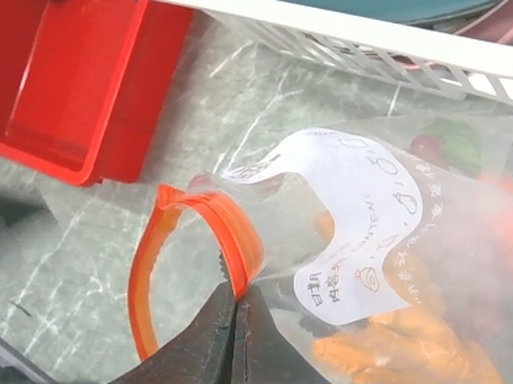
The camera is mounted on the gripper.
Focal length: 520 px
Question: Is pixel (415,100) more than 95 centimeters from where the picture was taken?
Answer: no

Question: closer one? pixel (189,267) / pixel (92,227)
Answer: pixel (189,267)

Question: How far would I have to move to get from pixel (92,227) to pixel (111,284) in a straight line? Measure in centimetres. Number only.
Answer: 7.3

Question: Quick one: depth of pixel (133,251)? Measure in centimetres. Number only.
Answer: 53.1

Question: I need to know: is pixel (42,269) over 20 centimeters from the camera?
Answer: yes

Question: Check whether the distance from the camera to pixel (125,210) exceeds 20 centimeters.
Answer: yes

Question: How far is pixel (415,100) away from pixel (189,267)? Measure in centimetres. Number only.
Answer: 25.0

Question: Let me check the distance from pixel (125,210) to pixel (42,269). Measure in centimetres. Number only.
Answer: 14.4

